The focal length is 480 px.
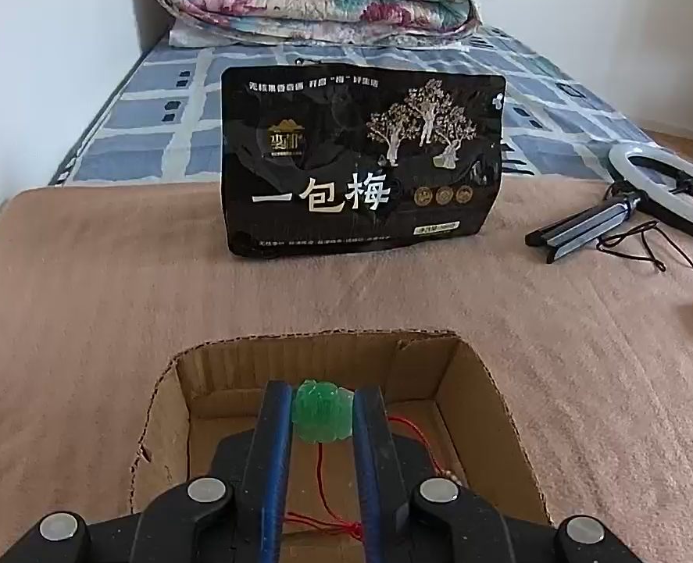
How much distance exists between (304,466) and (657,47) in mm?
2064

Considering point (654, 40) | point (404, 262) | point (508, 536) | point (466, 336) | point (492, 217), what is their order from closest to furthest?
1. point (508, 536)
2. point (466, 336)
3. point (404, 262)
4. point (492, 217)
5. point (654, 40)

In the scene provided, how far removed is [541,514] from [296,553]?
12.0cm

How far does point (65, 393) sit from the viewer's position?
10.56 inches

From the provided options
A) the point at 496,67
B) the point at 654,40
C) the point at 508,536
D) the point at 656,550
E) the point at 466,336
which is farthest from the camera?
the point at 654,40

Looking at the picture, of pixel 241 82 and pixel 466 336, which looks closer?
pixel 241 82

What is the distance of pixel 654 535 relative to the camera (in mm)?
227

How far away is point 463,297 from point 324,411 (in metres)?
0.265

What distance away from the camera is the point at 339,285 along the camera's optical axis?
0.374 metres

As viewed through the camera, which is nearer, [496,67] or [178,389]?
[178,389]

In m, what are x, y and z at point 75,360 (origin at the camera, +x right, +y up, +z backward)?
(-0.184, -0.055, -0.288)

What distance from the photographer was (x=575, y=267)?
42.3cm

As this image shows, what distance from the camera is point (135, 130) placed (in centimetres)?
59.3

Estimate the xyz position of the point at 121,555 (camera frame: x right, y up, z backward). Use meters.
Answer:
(-0.037, -0.046, -0.064)

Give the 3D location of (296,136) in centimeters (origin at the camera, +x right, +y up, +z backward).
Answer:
(-3.6, 10.6, -33.8)

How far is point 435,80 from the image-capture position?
0.343 meters

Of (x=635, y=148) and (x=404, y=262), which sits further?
(x=635, y=148)

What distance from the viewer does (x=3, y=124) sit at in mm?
375

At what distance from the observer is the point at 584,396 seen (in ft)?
1.016

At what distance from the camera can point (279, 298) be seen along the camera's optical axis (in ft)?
1.170

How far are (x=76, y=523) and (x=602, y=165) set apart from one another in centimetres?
74.0

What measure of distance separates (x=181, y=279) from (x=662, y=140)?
2085 mm

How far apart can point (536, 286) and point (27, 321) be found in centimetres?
41.4
